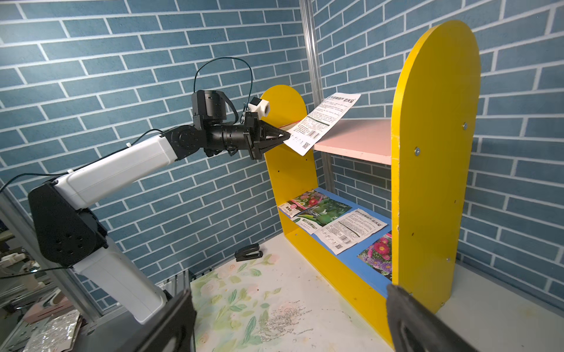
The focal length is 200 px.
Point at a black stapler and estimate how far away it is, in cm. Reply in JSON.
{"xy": [243, 254], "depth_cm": 75.9}
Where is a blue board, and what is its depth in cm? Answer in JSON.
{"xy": [371, 276], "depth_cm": 42.2}
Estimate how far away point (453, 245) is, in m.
0.413
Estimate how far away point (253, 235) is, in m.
0.890
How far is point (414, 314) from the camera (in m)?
0.074
